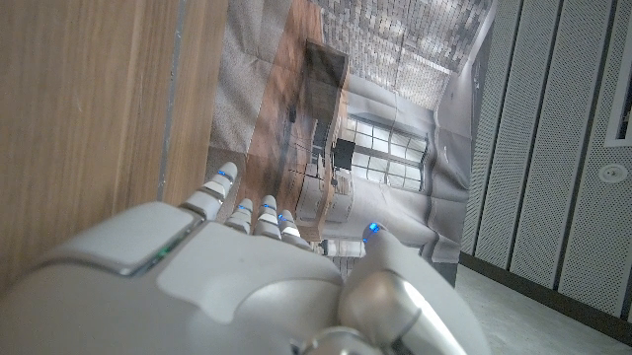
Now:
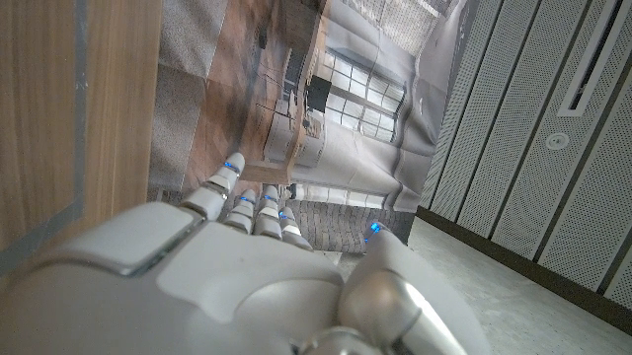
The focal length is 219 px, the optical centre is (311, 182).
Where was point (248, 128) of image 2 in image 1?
[281, 192]
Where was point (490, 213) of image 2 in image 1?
[549, 259]
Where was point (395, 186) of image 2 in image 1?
[430, 236]
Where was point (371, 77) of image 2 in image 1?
[392, 133]
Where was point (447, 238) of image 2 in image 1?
[502, 289]
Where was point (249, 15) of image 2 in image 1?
[281, 98]
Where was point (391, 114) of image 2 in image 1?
[416, 165]
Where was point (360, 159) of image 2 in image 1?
[390, 210]
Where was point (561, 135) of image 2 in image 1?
[616, 167]
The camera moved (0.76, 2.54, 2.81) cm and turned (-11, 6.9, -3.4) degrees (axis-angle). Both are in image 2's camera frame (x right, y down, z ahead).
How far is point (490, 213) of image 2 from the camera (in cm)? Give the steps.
In image 1: (549, 259)
Lens distortion: small
Without the rotation = (549, 259) rotated by (11, -6.9, 3.4) degrees = (486, 220)
Parallax in y = 220 - 213 = 7 px, too small to triangulate
Depth by eye: about 122.5 cm
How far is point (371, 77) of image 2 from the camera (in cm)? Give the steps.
In image 1: (392, 133)
Lens distortion: small, but non-square pixels can throw off triangulation
Depth by eye: about 61.3 cm
